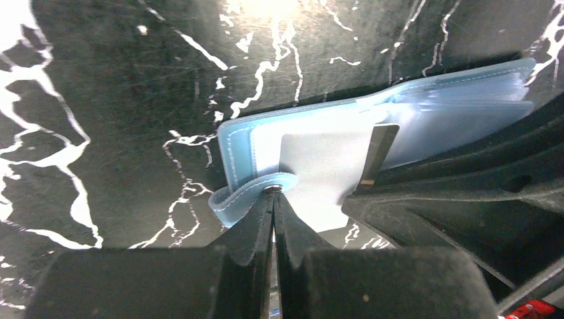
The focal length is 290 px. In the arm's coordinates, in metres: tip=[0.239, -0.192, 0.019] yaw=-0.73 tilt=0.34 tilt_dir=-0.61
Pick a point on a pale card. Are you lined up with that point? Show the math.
Pale card: pixel (319, 166)
Spot straight below the gripper: (268, 187)
Offset right in the image ≈ 0.024 m
Offset up in the image ≈ 0.016 m
Image right, in the arm's axes = (cos(yaw), sin(yaw)) = (cos(-0.73), sin(-0.73)) = (0.745, -0.667)
Image up, in the arm's axes = (-sin(yaw), cos(yaw)) = (0.667, 0.745)
Move = offset right × image right + offset up × image up = 0.024 × (0.745, -0.667) + 0.016 × (0.667, 0.745) = (0.029, -0.004) m
Goal = tip + move = (0.239, -0.192) + (0.029, -0.004) = (0.268, -0.196) m
Distance to move = √(0.029² + (-0.004)²) = 0.029 m
Lined up (within 0.02 m)? 0.029 ≥ 0.02, so no
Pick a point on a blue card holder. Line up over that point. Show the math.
Blue card holder: pixel (452, 113)
Spot straight below the gripper: (268, 187)
Offset right in the image ≈ 0.087 m
Offset up in the image ≈ 0.039 m
Image right, in the arm's axes = (cos(yaw), sin(yaw)) = (cos(-0.73), sin(-0.73)) = (0.745, -0.667)
Image up, in the arm's axes = (-sin(yaw), cos(yaw)) = (0.667, 0.745)
Move = offset right × image right + offset up × image up = 0.087 × (0.745, -0.667) + 0.039 × (0.667, 0.745) = (0.091, -0.029) m
Goal = tip + move = (0.239, -0.192) + (0.091, -0.029) = (0.330, -0.221) m
Distance to move = √(0.091² + (-0.029)²) = 0.096 m
Lined up to begin with (within 0.02 m)? 0.096 ≥ 0.02, so no
